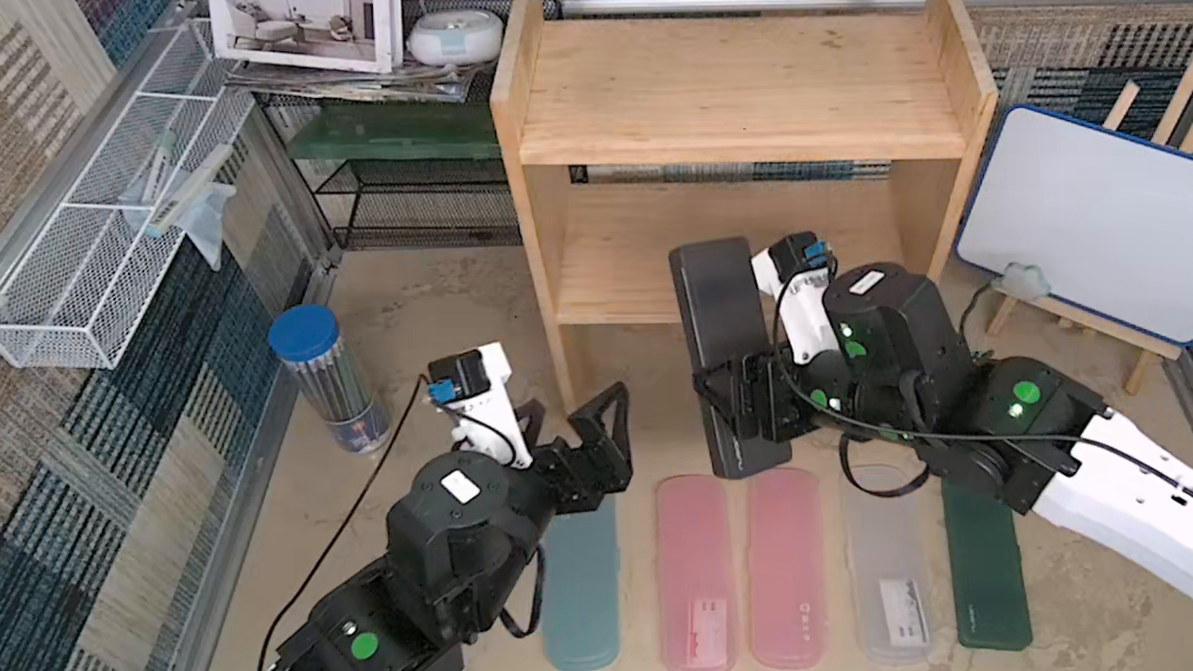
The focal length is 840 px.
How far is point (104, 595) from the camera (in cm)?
80.9
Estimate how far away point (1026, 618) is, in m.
0.865
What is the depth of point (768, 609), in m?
0.877
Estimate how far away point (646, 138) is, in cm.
70.9
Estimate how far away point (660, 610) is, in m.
0.883
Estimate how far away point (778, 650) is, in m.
0.856
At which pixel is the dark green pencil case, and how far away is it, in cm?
(992, 609), 86.2 cm
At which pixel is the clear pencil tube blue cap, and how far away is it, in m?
(306, 338), 0.866 m
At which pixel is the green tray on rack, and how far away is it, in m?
(337, 130), 1.010 m
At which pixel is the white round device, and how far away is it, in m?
(452, 37), 0.876 m
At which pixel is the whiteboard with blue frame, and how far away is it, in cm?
(1167, 239), 92.3 cm
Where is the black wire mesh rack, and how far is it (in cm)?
(366, 203), 120.0 cm
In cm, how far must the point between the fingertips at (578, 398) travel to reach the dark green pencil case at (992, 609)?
49.0
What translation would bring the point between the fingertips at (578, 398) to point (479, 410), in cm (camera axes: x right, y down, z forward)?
-5.4, -0.3, -10.7
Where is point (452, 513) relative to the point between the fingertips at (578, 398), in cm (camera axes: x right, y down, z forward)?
-4.3, 4.5, -21.0
